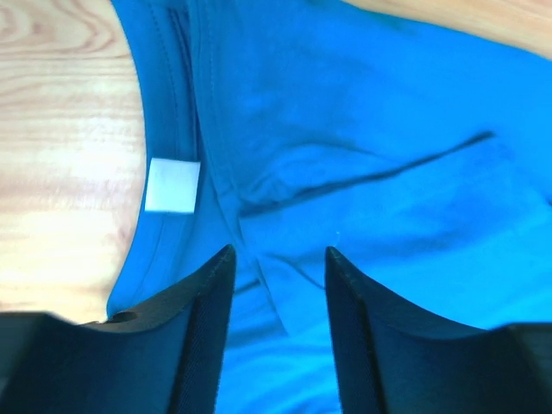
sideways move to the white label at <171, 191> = left by 5.2 cm
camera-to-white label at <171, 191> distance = 16.2 cm
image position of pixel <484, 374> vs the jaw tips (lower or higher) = lower
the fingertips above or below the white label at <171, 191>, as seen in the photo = below
